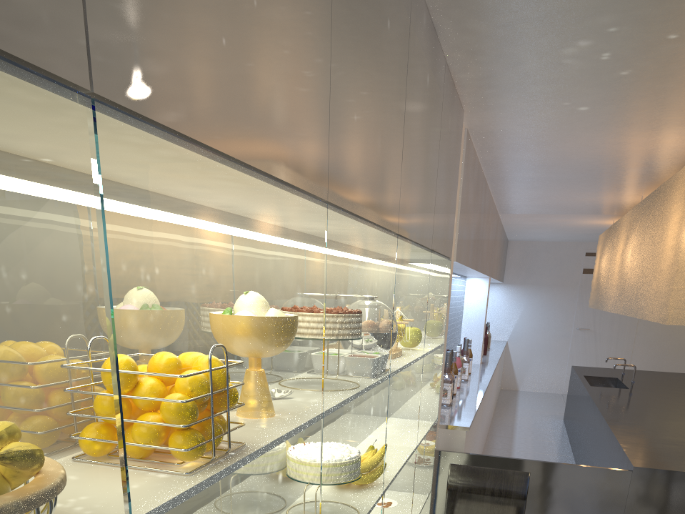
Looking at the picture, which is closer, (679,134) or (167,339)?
(167,339)

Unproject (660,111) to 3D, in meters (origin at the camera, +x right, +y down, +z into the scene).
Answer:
(0.74, -0.31, 1.59)

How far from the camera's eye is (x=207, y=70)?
0.43 meters

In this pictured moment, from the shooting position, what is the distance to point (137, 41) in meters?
0.36

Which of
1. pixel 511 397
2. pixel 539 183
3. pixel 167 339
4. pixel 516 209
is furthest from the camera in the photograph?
pixel 511 397

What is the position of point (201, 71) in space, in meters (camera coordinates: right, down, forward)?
(-0.08, -0.10, 0.42)

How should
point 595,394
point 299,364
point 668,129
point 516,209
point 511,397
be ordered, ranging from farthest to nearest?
point 511,397, point 516,209, point 595,394, point 668,129, point 299,364

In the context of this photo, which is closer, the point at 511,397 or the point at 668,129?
the point at 668,129

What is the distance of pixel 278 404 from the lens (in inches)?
20.5

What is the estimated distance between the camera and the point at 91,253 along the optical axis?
0.30 metres

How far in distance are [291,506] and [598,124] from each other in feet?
4.80

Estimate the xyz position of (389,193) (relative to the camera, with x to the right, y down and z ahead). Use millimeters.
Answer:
(66, -81, 915)

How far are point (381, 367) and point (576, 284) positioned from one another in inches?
181

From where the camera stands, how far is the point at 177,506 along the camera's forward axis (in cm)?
35

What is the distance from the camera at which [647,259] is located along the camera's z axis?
6.93 feet

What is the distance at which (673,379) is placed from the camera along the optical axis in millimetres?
3404

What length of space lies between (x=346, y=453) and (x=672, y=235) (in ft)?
4.75

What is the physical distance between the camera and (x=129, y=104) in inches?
13.6

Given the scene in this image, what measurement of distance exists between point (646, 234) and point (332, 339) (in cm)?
190

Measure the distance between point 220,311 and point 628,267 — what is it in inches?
93.7

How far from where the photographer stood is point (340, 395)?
0.70 meters

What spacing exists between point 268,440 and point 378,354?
0.41 metres
